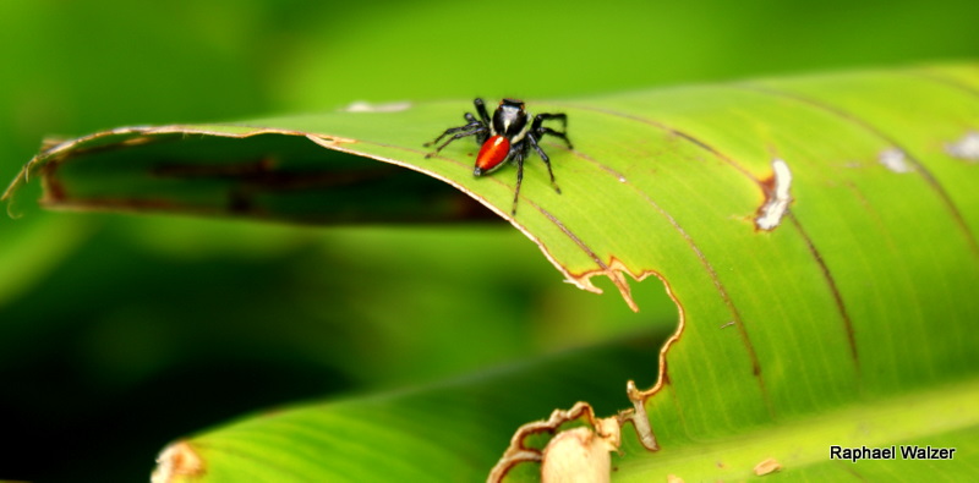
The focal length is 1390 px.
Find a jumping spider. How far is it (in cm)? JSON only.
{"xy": [506, 138], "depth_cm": 11.9}
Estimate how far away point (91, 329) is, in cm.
16.4
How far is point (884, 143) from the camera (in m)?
0.131
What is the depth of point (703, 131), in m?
0.126
